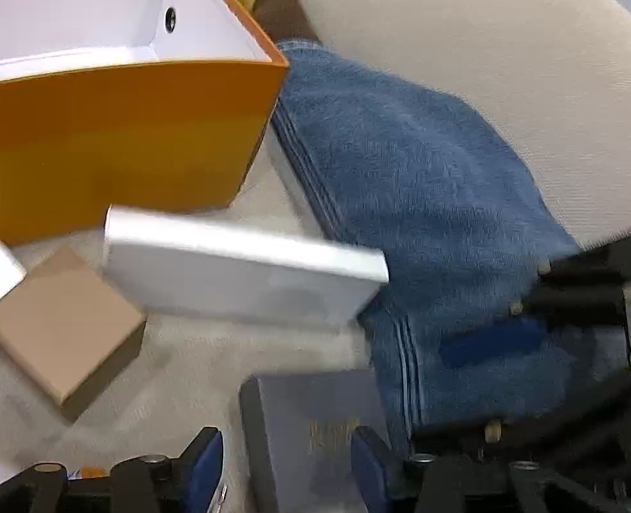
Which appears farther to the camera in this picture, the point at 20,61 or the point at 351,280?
the point at 20,61

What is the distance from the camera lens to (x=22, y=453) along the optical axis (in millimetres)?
171

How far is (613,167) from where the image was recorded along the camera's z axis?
0.31m

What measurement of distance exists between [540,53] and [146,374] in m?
0.38

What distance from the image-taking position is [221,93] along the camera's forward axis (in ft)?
0.76

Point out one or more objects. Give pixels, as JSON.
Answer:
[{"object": "grey booklet", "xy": [320, 442]}]

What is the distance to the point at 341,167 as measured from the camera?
311mm

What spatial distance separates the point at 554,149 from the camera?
0.34m

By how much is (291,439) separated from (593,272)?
6.15 inches

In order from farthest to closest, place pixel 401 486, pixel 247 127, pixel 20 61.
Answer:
pixel 20 61 → pixel 247 127 → pixel 401 486

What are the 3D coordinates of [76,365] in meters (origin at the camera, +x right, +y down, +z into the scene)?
(-0.093, 0.040, 0.165)

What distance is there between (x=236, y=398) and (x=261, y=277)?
0.06 meters

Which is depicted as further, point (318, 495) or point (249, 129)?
point (249, 129)

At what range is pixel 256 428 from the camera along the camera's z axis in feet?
0.68

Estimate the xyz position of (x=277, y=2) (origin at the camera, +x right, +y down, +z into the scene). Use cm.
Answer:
(-3.8, -28.7, 48.1)

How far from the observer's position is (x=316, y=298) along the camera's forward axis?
0.828 feet

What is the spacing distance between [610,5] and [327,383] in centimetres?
39.9

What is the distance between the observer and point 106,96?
196mm
